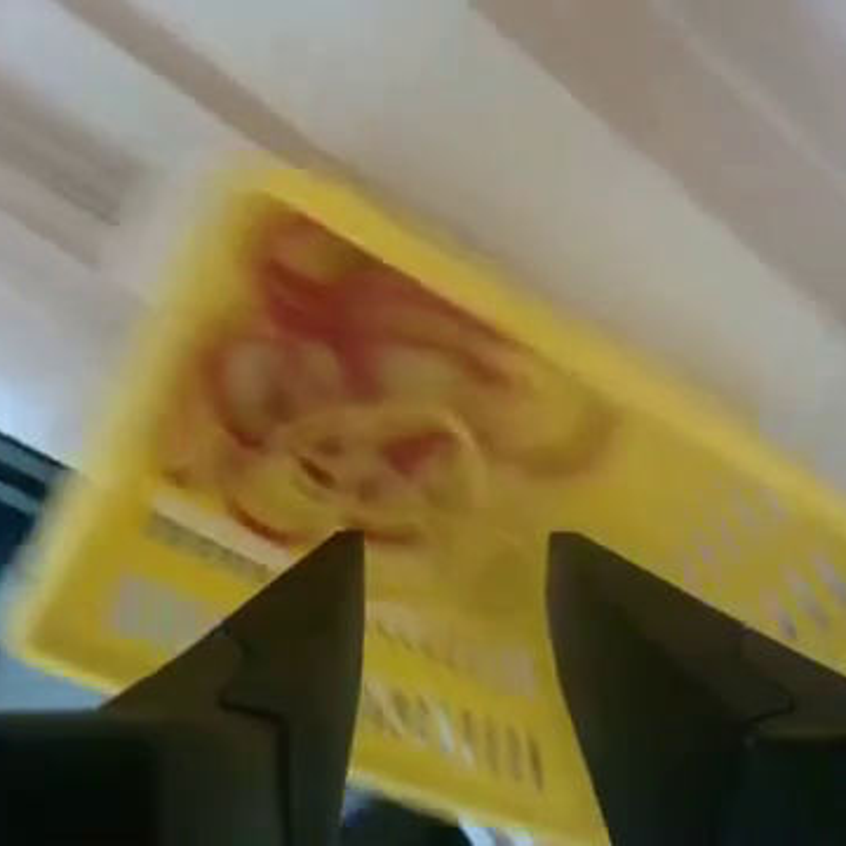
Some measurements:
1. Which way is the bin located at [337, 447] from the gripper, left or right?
Going by the photo, left.
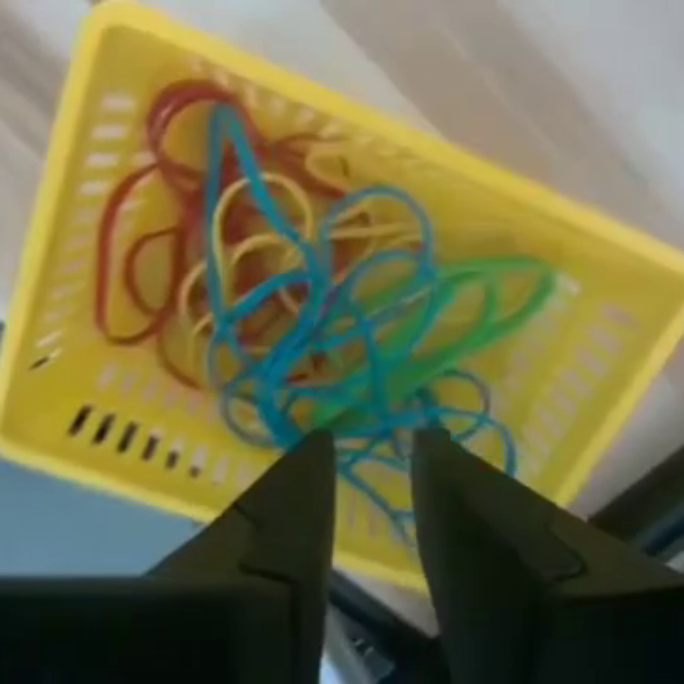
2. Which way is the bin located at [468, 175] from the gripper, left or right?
Going by the photo, right.
